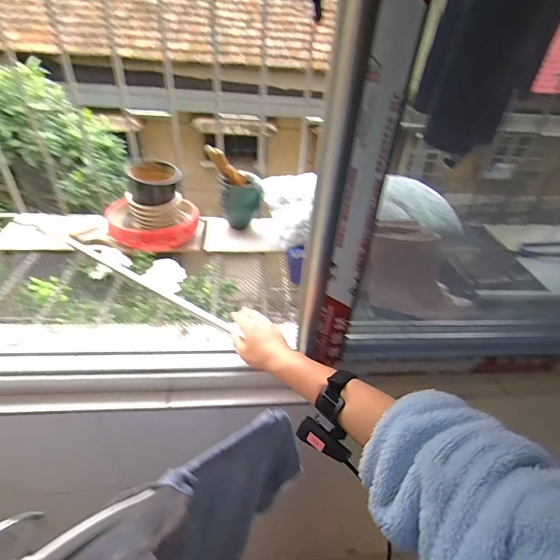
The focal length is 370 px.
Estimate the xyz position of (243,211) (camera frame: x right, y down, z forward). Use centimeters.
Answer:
(-9.7, -18.6, 101.2)

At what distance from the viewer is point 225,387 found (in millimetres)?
622

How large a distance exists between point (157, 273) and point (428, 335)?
59.4cm

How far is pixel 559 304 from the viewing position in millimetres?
837

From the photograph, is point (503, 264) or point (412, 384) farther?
point (503, 264)

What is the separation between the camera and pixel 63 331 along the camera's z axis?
2.393 feet

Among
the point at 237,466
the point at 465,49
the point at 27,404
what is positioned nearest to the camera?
the point at 237,466

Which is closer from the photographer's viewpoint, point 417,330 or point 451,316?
point 417,330

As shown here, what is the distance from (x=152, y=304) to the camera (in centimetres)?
79.3

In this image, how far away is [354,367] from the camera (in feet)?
2.03

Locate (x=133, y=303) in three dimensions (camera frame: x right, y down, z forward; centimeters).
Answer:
(-30.7, 4.9, 79.9)

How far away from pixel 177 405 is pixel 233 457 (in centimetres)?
33.6

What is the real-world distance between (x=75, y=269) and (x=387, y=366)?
738 millimetres

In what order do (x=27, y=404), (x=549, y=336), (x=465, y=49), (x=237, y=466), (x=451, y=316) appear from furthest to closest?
1. (x=465, y=49)
2. (x=451, y=316)
3. (x=549, y=336)
4. (x=27, y=404)
5. (x=237, y=466)

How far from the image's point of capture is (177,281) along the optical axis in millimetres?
871

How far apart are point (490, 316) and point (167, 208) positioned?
2.608 ft

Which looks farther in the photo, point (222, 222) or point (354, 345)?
point (222, 222)

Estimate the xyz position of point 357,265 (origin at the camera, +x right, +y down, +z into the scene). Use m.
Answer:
(0.101, -0.019, 0.478)

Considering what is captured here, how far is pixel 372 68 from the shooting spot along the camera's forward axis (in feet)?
1.11

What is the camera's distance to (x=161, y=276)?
861 millimetres

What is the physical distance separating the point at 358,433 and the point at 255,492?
13.6 cm

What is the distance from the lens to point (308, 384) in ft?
1.59

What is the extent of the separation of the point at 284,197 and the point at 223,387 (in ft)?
1.65
